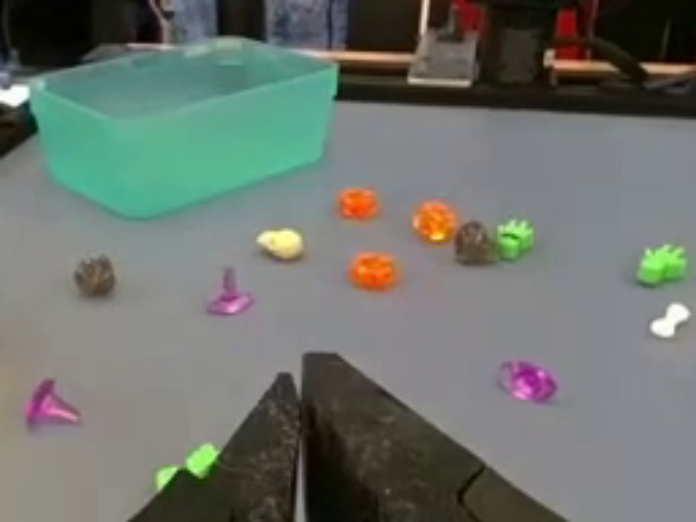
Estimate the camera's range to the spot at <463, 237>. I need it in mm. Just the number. 495
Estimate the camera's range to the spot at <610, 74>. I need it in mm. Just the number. 773
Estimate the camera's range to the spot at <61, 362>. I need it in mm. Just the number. 390
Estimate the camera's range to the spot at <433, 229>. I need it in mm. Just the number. 519
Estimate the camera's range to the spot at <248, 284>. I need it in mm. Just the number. 465
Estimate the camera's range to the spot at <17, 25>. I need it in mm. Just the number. 2373
